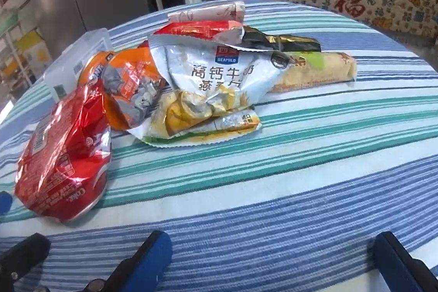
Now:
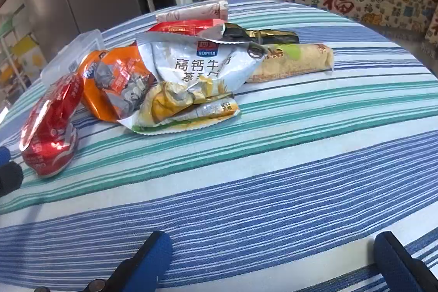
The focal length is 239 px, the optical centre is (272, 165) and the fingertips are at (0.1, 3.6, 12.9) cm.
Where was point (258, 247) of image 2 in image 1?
[284, 276]
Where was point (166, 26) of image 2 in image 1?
[179, 27]
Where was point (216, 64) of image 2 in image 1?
[237, 73]
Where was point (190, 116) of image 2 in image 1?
[208, 128]
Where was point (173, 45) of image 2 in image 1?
[189, 50]
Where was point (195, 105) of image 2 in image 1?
[214, 118]
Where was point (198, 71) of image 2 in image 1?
[217, 80]
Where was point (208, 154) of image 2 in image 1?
[228, 172]
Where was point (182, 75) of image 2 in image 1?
[199, 83]
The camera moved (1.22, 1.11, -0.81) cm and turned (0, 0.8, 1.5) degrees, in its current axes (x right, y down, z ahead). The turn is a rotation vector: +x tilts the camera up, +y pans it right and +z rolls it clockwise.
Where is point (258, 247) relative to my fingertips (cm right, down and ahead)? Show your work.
In image 1: (284, 276)
Lens distortion: too large to triangulate
Depth by eye ≈ 10.8 cm
Right of the camera ≈ -0.7 cm
Down from the camera ≈ 3.9 cm
From the fingertips = (right, down, depth) − fingertips = (-0.7, 3.9, 10.8) − (0.1, 3.6, 12.9) = (-0.8, 0.3, -2.1) cm
Would the fingertips close on that exact spot? yes
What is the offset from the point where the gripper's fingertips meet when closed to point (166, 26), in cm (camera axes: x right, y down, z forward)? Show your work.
In image 1: (179, 27)
Lens distortion: too large to triangulate
Depth by eye ≈ 19.8 cm
Right of the camera ≈ -10.9 cm
Down from the camera ≈ -14.3 cm
From the fingertips = (right, down, depth) − fingertips = (-10.9, -14.3, 19.8) − (0.1, 3.6, 12.9) = (-11.0, -17.9, 6.9) cm
Would the fingertips close on that exact spot? no
